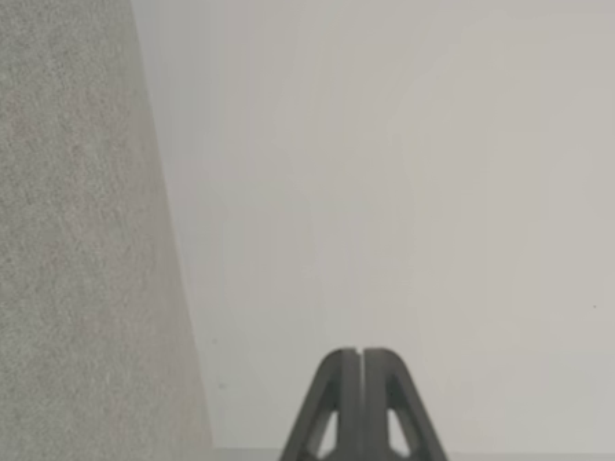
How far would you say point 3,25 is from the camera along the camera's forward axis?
0.244 metres

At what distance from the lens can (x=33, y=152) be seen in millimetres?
260

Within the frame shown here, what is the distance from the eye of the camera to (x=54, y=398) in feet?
0.882

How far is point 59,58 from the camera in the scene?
0.284 metres

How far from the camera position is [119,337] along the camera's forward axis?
334mm

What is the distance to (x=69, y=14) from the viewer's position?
0.298m

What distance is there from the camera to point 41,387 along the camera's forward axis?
25.9 centimetres

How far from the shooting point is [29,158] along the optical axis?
25.7cm
